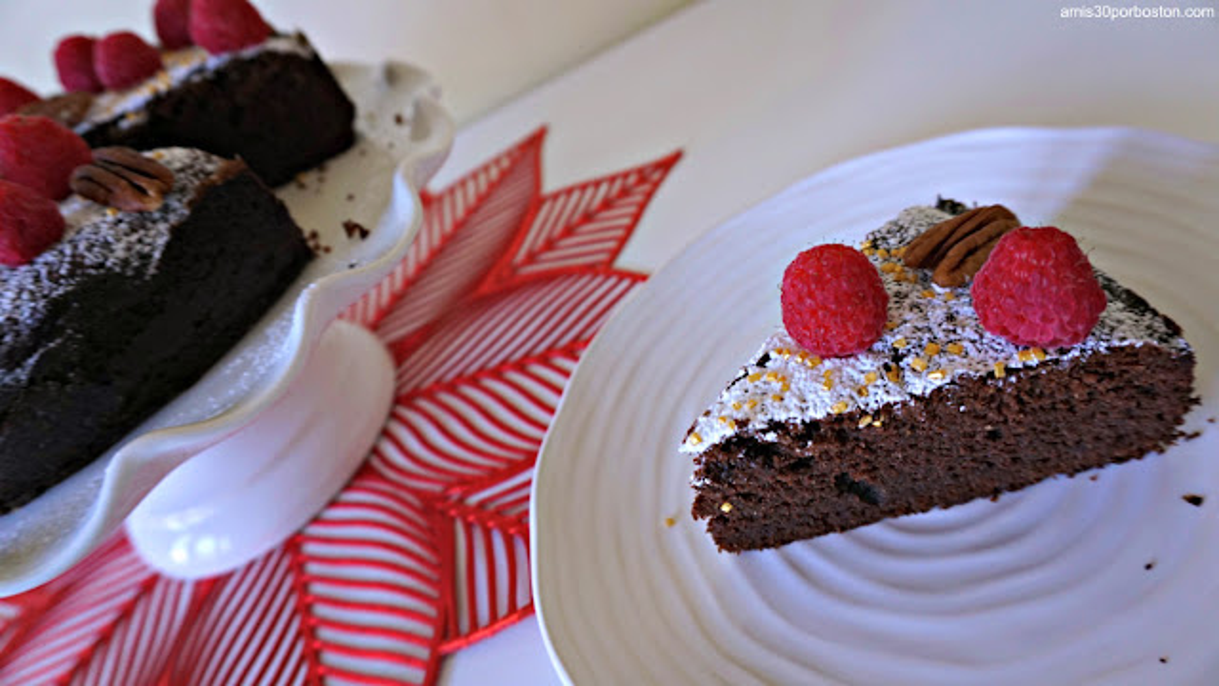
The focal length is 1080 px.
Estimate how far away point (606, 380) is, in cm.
25.3
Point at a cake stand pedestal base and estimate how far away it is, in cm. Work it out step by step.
Pixel: (271, 464)
Edge pixels: (153, 566), (389, 357)
Span in pixels = √((389 - 153)² + (566 - 357)²) = 315 px
True span ≈ 8.0 cm
Depth = focal length × true span / span in pixels = 1080 × 8.0 / 315 = 27.4 cm
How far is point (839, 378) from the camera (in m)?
0.221
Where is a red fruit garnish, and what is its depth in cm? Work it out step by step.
Pixel: (1039, 288)
Edge pixels: (978, 273), (1103, 307)
Span in pixels = √((1103 - 978)² + (307 - 273)²) = 130 px
True span ≈ 2.5 cm
Depth = focal length × true span / span in pixels = 1080 × 2.5 / 130 = 20.8 cm
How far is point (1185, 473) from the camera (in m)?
0.212
